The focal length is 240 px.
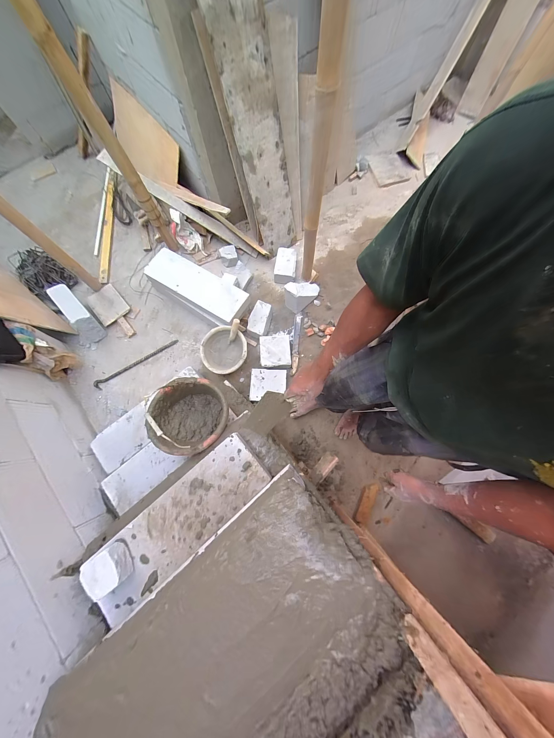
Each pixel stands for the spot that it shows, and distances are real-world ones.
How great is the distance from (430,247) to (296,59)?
175.2 centimetres

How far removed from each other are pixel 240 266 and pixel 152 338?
76.6 centimetres

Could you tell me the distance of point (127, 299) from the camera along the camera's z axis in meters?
1.696

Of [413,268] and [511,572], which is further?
[511,572]

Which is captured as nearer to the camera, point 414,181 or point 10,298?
point 10,298

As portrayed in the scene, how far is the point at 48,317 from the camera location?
1544 mm

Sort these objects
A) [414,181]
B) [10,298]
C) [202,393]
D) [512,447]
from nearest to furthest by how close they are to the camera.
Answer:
[512,447] → [202,393] → [10,298] → [414,181]

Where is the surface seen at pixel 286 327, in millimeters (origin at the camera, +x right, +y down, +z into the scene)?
(61, -280, 1586)

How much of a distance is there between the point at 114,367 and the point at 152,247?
3.242 ft

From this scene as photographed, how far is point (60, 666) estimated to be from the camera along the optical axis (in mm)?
612

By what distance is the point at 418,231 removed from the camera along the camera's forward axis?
0.263 metres

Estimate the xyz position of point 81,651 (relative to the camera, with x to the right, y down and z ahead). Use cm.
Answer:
(-54.7, 79.1, 66.5)

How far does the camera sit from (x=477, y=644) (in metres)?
1.151

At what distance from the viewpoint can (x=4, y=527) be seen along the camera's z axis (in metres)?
0.716

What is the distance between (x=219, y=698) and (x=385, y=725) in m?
0.336

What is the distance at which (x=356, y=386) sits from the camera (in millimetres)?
667

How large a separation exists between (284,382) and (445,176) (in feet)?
3.928

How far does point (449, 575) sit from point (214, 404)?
1567mm

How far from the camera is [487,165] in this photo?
0.189m

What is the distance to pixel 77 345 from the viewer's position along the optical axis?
63.58 inches

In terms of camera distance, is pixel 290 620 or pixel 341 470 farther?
pixel 341 470

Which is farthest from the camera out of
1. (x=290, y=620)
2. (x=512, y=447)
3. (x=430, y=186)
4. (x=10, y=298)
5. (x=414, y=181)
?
(x=414, y=181)

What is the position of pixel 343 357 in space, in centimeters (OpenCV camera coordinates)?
(15.4, -2.8, 55.3)
